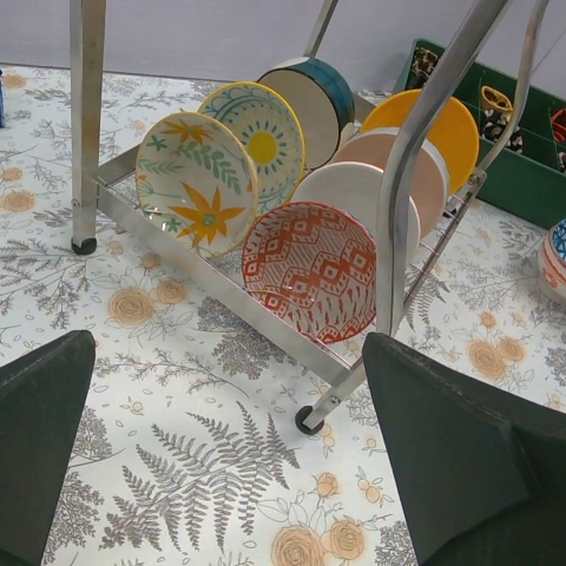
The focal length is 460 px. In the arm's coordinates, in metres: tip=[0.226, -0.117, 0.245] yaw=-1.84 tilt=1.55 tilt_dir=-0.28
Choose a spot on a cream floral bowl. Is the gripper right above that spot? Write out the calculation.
Cream floral bowl: pixel (261, 118)
Where the gripper would land: (144, 507)
Gap right in the picture: about 0.055 m
Gap up in the picture: about 0.307 m
Picture right, in the arm's axes = (cos(yaw), sin(yaw)) = (cos(-1.84), sin(-1.84)) = (-0.266, -0.964)
Picture up, in the arm's axes = (-sin(yaw), cos(yaw)) = (0.964, -0.266)
Move = gap right * picture right + gap up * picture up = 0.055 * (-0.266, -0.964) + 0.307 * (0.964, -0.266) = (0.281, -0.135) m
New position = tip + move = (0.226, -0.117) + (0.281, -0.135) = (0.507, -0.252) m
Distance to move = sqrt(0.281^2 + (-0.135)^2) = 0.312 m
Lined up (within 0.02 m)? 0.312 >= 0.02, so no
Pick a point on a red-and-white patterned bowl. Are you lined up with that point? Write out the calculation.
Red-and-white patterned bowl: pixel (308, 258)
Where the gripper would land: (144, 507)
Gap right in the picture: about 0.108 m
Gap up in the picture: about 0.187 m
Picture right, in the arm's axes = (cos(yaw), sin(yaw)) = (cos(-1.84), sin(-1.84)) = (-0.266, -0.964)
Picture up, in the arm's axes = (-sin(yaw), cos(yaw)) = (0.964, -0.266)
Move = gap right * picture right + gap up * picture up = 0.108 * (-0.266, -0.964) + 0.187 * (0.964, -0.266) = (0.152, -0.154) m
New position = tip + move = (0.226, -0.117) + (0.152, -0.154) = (0.378, -0.271) m
Distance to move = sqrt(0.152^2 + (-0.154)^2) = 0.216 m
Lined up (within 0.02 m)? 0.216 >= 0.02, so no
